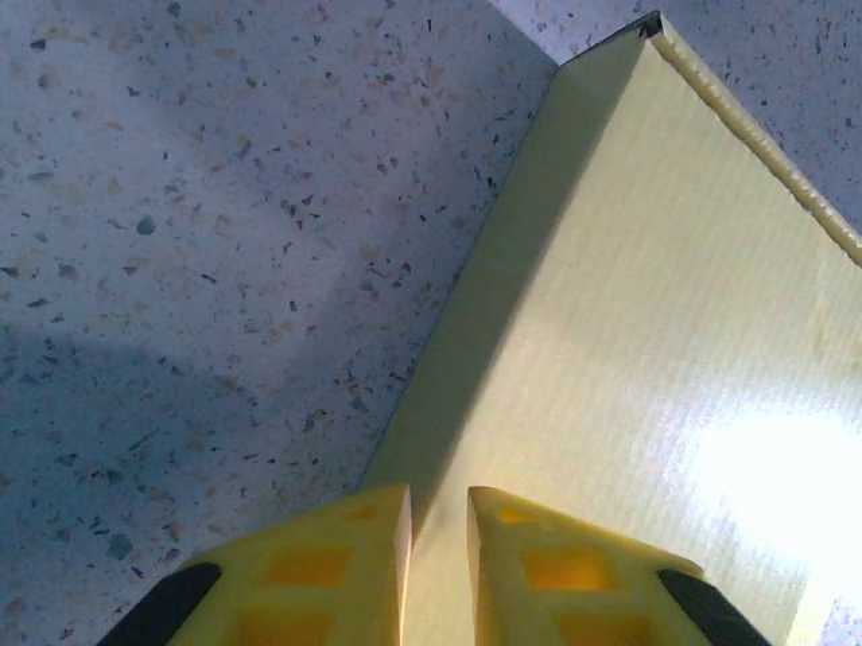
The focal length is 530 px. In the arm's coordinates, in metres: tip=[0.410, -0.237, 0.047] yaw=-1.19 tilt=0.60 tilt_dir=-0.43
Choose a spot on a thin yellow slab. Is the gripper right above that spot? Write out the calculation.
Thin yellow slab: pixel (639, 366)
Spot straight below the gripper: (421, 499)
Gap right in the picture ≈ 0.052 m
Gap up in the picture ≈ 0.022 m
Picture right, in the arm's axes = (cos(yaw), sin(yaw)) = (cos(-1.19), sin(-1.19)) = (0.372, -0.928)
Picture up, in the arm's axes = (-sin(yaw), cos(yaw)) = (0.928, 0.372)
Move = gap right · picture right + gap up · picture up = 0.052 · (0.372, -0.928) + 0.022 · (0.928, 0.372) = (0.040, -0.040) m
Target = tip + move = (0.410, -0.237) + (0.040, -0.040) = (0.450, -0.277) m
Distance to move = √(0.040² + (-0.040)²) = 0.057 m
Lined up (within 0.02 m)? 0.057 ≥ 0.02, so no
